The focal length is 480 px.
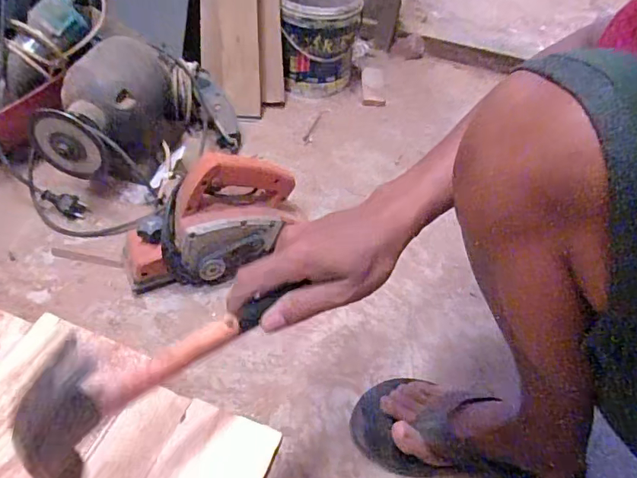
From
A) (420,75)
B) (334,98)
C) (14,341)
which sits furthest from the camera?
(420,75)

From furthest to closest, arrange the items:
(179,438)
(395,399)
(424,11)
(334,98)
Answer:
(424,11)
(334,98)
(395,399)
(179,438)

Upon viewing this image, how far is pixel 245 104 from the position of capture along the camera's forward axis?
3.366 feet

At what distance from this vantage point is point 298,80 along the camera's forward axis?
106.4 centimetres

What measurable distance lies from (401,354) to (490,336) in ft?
0.444

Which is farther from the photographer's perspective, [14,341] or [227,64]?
[227,64]

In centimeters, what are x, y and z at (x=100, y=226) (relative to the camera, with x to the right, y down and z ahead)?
(-35.0, -2.0, 78.1)

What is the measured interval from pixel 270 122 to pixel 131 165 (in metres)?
0.334

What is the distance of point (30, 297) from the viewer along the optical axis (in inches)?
26.55

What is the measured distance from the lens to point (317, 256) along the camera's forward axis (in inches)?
13.42

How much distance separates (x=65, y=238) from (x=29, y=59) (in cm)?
30.4

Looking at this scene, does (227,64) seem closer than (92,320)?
No

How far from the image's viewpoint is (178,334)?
663mm

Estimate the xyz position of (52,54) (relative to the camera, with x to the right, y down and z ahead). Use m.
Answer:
(-0.441, -0.307, 0.810)

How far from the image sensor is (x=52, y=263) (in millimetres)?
716

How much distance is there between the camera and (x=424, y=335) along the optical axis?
2.277 ft

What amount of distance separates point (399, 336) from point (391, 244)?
365 mm

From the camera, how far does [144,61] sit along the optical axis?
823mm

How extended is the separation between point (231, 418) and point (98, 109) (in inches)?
22.32

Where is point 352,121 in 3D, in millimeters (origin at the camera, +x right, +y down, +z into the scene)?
(75, -256, 1051)

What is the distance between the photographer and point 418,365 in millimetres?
655

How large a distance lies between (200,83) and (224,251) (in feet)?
1.401

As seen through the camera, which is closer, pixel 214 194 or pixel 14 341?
pixel 14 341
